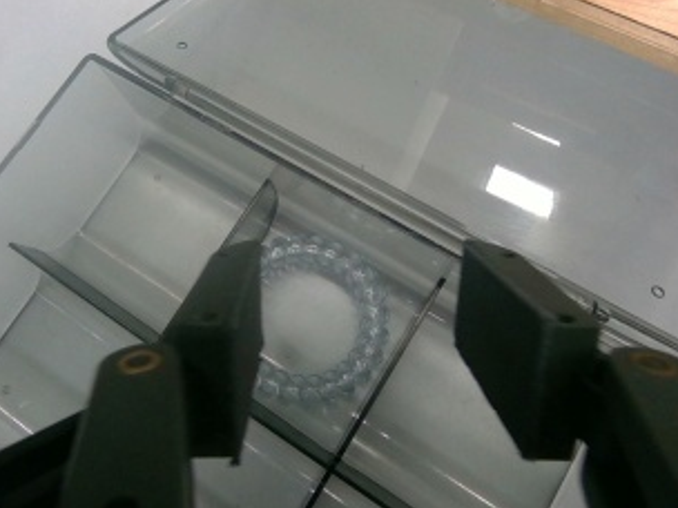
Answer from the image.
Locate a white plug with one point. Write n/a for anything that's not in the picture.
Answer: n/a
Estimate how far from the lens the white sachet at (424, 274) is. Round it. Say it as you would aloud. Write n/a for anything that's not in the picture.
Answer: n/a
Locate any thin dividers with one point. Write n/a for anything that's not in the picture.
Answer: (83, 284)
